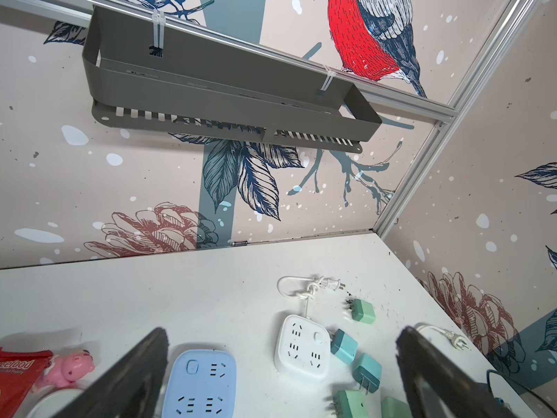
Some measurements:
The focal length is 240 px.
In the camera image, with column numbers increasing leftward, does the blue square socket block at (344,346) have a smaller or larger column number than the gripper? Smaller.
Suppose a check flags an error unless the plug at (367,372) sits left of the gripper from the camera's view. Would the check pass? No.
Suppose a fan blew on the plug from the side that faces away from the centre of the picture. Which way would it get pushed, left or right? Left.
